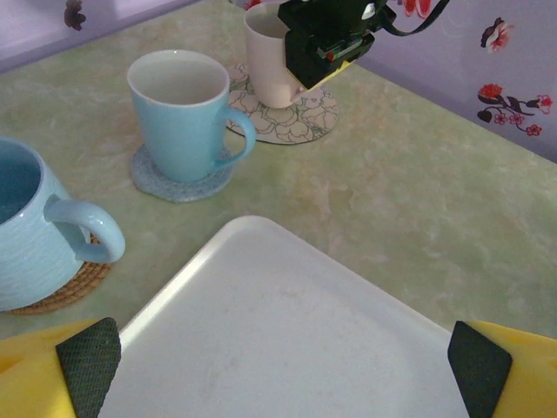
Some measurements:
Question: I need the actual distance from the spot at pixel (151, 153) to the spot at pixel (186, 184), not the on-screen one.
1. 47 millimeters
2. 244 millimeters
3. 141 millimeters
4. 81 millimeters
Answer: 1

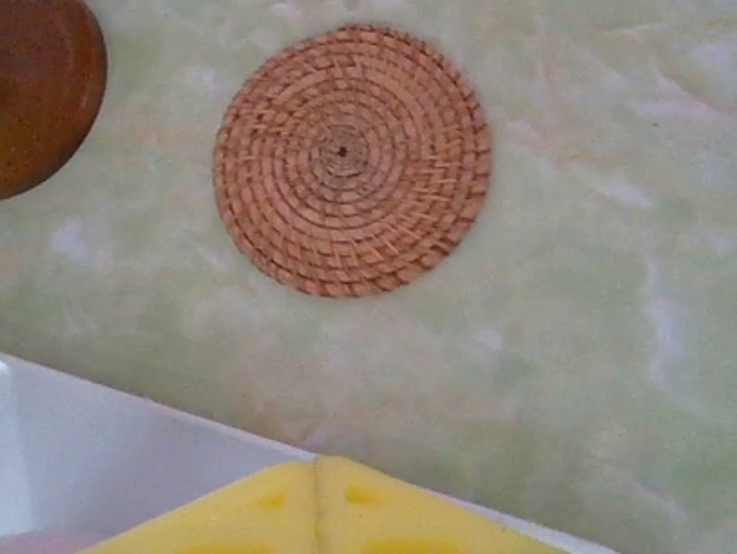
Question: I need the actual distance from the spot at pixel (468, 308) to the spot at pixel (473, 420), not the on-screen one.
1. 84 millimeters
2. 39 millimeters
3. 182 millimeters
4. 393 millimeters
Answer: 2

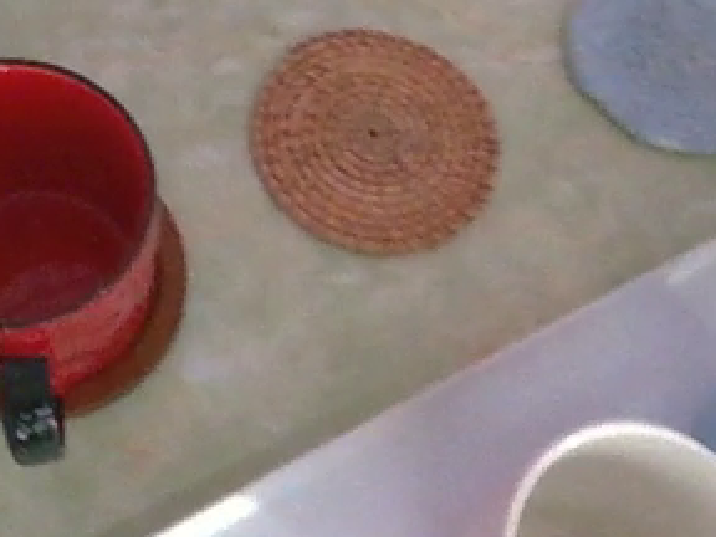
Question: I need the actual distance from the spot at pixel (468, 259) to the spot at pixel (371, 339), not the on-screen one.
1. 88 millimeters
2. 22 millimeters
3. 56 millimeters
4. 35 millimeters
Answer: 3

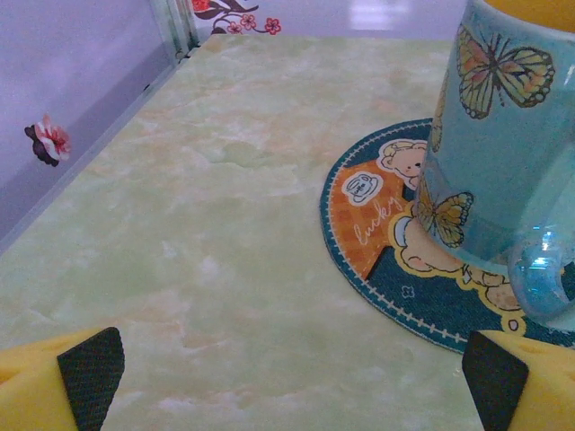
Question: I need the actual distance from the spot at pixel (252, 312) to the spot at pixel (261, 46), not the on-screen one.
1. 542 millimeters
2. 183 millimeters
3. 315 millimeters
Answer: 3

